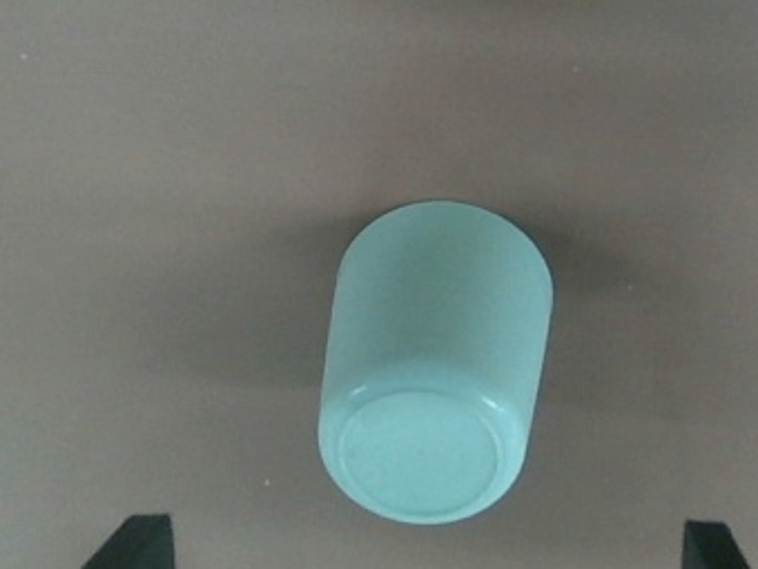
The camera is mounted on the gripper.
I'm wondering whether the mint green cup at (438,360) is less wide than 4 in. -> yes
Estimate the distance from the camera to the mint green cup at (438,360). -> about 8.9 in
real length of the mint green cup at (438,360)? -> about 4.0 in
